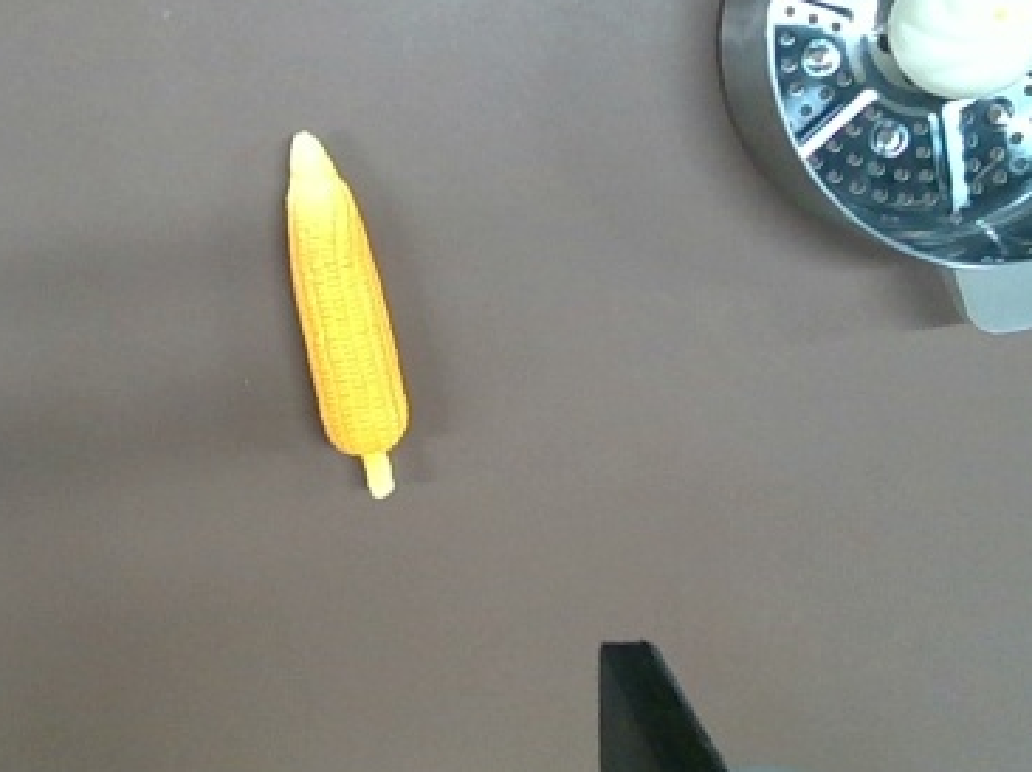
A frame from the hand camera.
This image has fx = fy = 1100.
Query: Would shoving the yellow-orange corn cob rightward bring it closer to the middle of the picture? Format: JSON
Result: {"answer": "yes"}
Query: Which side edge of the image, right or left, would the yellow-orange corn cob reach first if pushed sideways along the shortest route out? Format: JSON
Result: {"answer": "left"}
